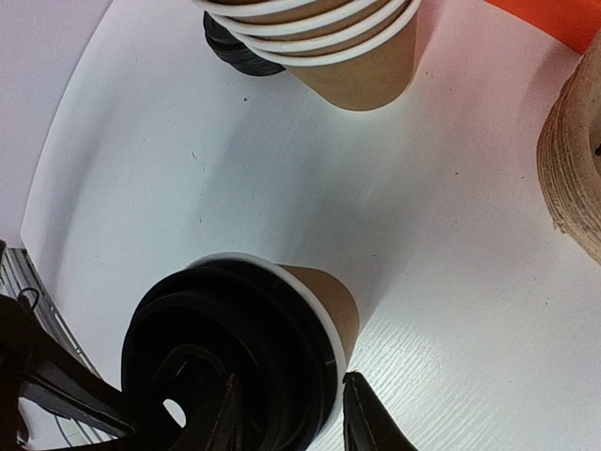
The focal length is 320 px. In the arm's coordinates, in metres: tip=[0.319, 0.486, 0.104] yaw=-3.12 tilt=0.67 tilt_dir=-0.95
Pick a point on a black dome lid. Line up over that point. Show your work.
Black dome lid: at (225, 357)
Where the gripper would land: (291, 390)
Gap right in the picture ≈ -0.020 m
Gap up in the picture ≈ 0.010 m
Picture right, in the arm's axes = (cos(yaw), sin(yaw)) = (cos(-3.12), sin(-3.12)) = (-1.000, -0.022)
Picture up, in the arm's axes = (-sin(yaw), cos(yaw)) = (0.022, -1.000)
Move = gap right · picture right + gap up · picture up = -0.020 · (-1.000, -0.022) + 0.010 · (0.022, -1.000) = (0.020, -0.010) m
New position = tip + move = (0.319, 0.486) + (0.020, -0.010) = (0.339, 0.476) m
Distance to move = √(0.020² + (-0.010)²) = 0.022 m
Already lined up (within 0.02 m)? 0.022 ≥ 0.02, so no
